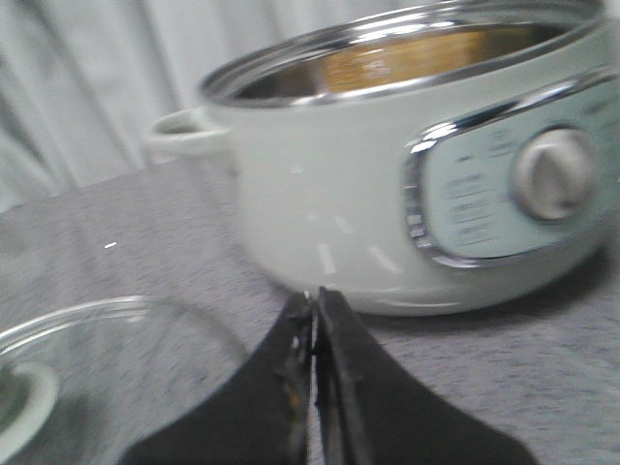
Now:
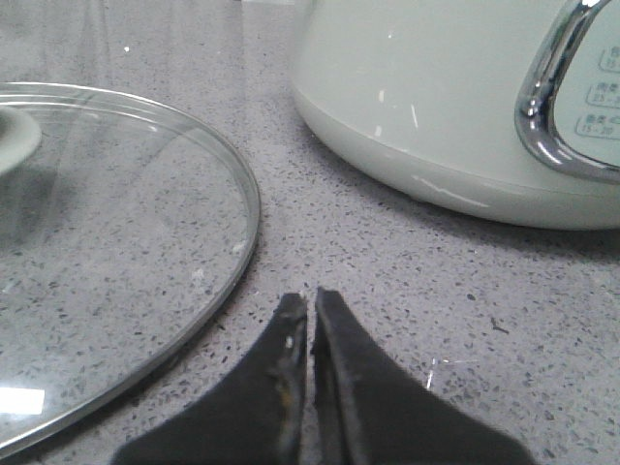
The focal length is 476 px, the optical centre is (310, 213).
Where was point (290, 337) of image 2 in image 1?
on the gripper
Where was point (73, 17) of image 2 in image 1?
[63, 229]
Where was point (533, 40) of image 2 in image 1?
[397, 190]
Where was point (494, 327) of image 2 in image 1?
hidden
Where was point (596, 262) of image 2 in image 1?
[546, 318]
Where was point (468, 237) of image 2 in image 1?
[431, 334]
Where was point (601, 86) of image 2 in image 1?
[457, 208]
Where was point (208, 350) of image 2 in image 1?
out of view
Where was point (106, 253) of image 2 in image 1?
hidden
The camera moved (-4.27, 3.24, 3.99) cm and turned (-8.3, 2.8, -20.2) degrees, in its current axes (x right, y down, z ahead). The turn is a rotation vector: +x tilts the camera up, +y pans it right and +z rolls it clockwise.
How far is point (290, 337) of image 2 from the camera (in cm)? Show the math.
In image 1: it moves with the camera, so can't triangulate
Estimated depth ~ 9.3 cm
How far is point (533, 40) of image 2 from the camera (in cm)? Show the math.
In image 1: (397, 190)
Lens distortion: small
With the camera's turn undone = (397, 190) rotated by (8.3, -2.8, 20.2) degrees = (389, 150)
Disparity in x = 389 - 533 = -144 px
Pixels from centre = 389 - 310 = 79 px
Depth = (focal length * move right - pixels from centre * move ahead) / disparity = (476 * (-4.27) - 79 * 3.99) / (-144) = (-2032.52 - 315.21) / (-144) = -2347.73 / (-144) = 16.3 cm
